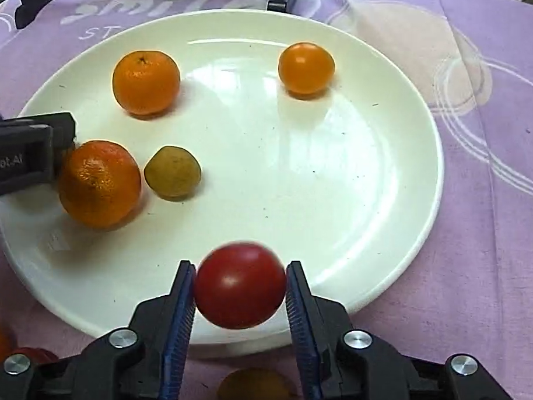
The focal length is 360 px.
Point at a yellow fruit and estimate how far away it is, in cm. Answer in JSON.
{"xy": [253, 392], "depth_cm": 11.9}
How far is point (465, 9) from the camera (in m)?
0.31
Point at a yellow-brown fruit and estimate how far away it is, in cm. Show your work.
Pixel: (173, 172)
Opposite edges: (154, 155), (193, 194)
Size in pixels = √((193 - 154)² + (194 - 155)²) = 55 px
Physical size ≈ 2.9 cm
Distance = focal length × physical size / size in pixels = 360 × 2.9 / 55 = 19.0 cm
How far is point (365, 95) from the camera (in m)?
0.23
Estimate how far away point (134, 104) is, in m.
0.22
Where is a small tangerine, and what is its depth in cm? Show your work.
Pixel: (306, 69)
Opposite edges: (277, 70), (335, 70)
Size in pixels = 335 - 277 = 58 px
Physical size ≈ 3.8 cm
Distance = focal length × physical size / size in pixels = 360 × 3.8 / 58 = 23.6 cm
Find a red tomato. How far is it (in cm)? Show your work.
Pixel: (239, 285)
Opposite edges: (194, 291), (285, 279)
Size in pixels = √((285 - 194)² + (291 - 279)²) = 92 px
Physical size ≈ 2.9 cm
Distance = focal length × physical size / size in pixels = 360 × 2.9 / 92 = 11.3 cm
